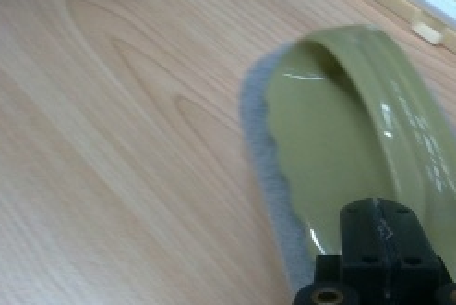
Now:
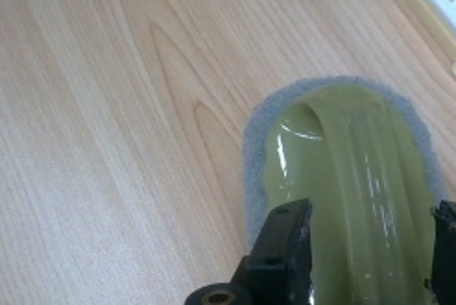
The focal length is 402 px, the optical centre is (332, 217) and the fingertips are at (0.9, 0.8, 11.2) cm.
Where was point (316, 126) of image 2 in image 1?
[318, 66]
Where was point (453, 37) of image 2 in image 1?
out of view
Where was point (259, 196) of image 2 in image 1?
[267, 146]
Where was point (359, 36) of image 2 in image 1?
[318, 17]
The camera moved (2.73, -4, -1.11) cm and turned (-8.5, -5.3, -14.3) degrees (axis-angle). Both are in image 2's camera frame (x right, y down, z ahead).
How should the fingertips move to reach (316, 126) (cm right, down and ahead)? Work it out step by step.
Match in image 1: (318, 66)
Lens distortion: small
Corrected for the turn = (318, 66) rotated by (8.5, 5.3, 14.3) degrees = (404, -1)
Shift in y = -1 - 126 = -127 px
Pixels from centre = -1 - 217 = -218 px
Depth = (focal length * move down - pixels from centre * move ahead) / shift = (402 * (-4) - (-218) * (-1.11)) / (-127) = (-1608 - 241.98) / (-127) = -1849.98 / (-127) = 14.6 cm
Right of the camera = (x - centre x) * depth / focal length = (316 - 332) * 14.6 / 402 = -0.6 cm
Down from the camera = (y - centre y) * depth / focal length = (126 - 217) * 14.6 / 402 = -3.3 cm
From the fingertips = (right, down, depth) - fingertips = (-0.6, -3.3, 14.6) - (0.9, 0.8, 11.2) = (-1.5, -4.1, 3.4) cm
Would the fingertips close on that exact spot? no
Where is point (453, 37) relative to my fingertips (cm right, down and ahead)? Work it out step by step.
Match in image 1: out of view, so can't triangulate
Depth ~ 19.7 cm
Right of the camera = (x - centre x) * depth / focal length = (453 - 332) * 19.7 / 402 = 5.9 cm
Down from the camera = (y - centre y) * depth / focal length = (37 - 217) * 19.7 / 402 = -8.8 cm
From the fingertips = (right, down, depth) - fingertips = (5.9, -8.8, 19.7) - (0.9, 0.8, 11.2) = (5.0, -9.6, 8.5) cm
Would the fingertips close on that exact spot? no
